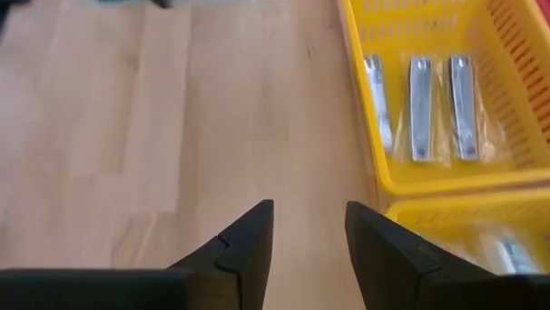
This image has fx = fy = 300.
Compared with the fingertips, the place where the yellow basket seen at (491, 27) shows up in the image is higher.
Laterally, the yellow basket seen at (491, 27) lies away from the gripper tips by 5.3 in right.
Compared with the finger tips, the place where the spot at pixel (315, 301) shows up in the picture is lower.
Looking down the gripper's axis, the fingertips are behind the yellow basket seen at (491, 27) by 5.2 in.
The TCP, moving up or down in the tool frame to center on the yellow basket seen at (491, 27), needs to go 2.8 in up.
